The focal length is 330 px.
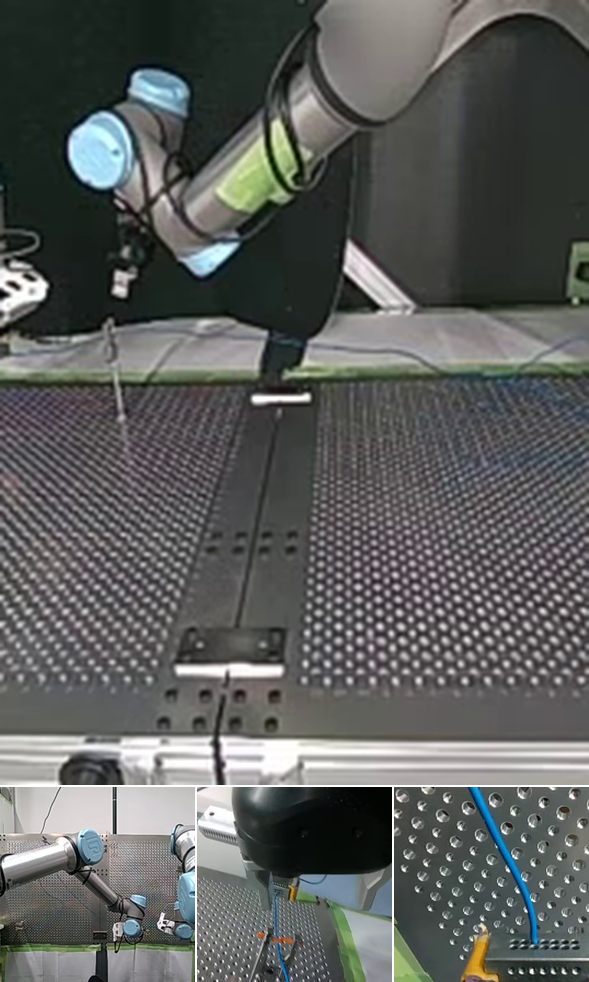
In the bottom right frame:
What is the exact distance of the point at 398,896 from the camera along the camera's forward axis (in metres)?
0.29

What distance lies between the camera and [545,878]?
9.60 inches

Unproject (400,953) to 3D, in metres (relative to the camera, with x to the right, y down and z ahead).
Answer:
(-0.087, 0.066, 0.332)

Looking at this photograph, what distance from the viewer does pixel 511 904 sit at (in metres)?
0.27

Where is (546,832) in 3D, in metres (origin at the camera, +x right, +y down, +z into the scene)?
(0.037, -0.035, 0.223)

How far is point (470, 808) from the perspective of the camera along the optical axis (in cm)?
23.0

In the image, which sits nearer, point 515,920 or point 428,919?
point 515,920

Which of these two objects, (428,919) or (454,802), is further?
(428,919)

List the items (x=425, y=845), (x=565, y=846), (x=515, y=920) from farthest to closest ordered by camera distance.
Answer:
(x=515, y=920)
(x=425, y=845)
(x=565, y=846)

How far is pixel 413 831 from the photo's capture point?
249 mm

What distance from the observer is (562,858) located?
9.18 inches

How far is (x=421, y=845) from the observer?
0.25m

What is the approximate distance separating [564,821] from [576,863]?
0.04m

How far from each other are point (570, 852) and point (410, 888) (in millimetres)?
134

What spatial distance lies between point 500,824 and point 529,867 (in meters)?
0.04

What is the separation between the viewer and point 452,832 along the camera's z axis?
241 millimetres

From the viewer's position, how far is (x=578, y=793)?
205mm

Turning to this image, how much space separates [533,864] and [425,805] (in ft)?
0.28

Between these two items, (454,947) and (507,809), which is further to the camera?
(454,947)

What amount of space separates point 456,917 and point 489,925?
0.094 feet

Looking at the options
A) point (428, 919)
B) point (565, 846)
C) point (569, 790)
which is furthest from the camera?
point (428, 919)

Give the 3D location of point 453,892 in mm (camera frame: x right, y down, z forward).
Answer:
(-30, 7, 274)

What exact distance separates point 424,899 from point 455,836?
0.227ft
